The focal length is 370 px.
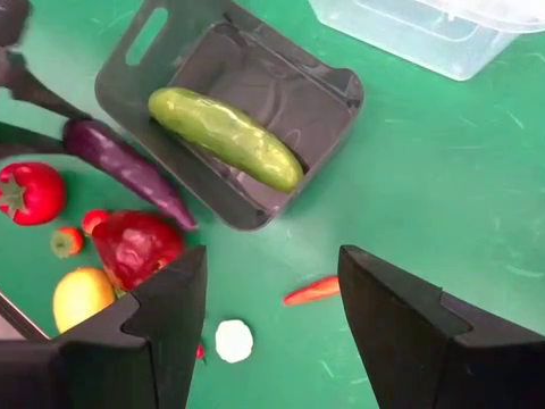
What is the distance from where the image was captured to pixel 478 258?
0.308m

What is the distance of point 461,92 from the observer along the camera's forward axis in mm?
311

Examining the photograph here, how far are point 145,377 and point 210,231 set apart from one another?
12.30 inches

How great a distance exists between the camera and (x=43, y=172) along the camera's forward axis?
0.378 metres

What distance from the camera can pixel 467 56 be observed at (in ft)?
1.006

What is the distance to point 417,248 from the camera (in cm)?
31.9

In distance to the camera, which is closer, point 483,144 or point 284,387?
point 483,144

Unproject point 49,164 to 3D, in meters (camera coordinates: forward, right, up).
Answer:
(0.426, -0.267, 0.048)

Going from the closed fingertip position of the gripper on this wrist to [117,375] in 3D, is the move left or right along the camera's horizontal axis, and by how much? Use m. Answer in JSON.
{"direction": "left", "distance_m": 0.023}

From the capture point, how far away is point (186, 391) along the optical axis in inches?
3.34

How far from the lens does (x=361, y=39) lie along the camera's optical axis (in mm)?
328

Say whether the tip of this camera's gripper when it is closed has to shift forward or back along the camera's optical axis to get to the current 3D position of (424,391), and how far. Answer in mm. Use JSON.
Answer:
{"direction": "back", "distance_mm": 40}

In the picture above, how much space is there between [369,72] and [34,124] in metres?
0.383

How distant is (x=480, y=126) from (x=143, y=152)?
1.022 feet

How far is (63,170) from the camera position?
419 millimetres

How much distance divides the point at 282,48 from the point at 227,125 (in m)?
0.083

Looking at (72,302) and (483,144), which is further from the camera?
(72,302)

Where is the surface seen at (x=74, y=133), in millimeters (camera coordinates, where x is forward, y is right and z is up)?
(331, -183, 66)

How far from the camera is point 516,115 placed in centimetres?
30.2

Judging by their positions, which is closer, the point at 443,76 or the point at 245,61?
the point at 443,76

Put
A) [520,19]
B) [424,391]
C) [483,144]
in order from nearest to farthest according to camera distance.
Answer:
[424,391], [520,19], [483,144]

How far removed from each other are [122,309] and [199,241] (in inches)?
12.11

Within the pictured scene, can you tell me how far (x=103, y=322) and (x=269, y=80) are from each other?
0.319 meters

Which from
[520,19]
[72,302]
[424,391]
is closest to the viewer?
[424,391]

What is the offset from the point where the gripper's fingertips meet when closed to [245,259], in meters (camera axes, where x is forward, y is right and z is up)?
(0.247, -0.029, -0.034)

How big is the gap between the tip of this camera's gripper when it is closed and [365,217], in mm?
232

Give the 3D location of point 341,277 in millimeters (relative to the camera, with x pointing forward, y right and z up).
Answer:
(108, 19, -21)
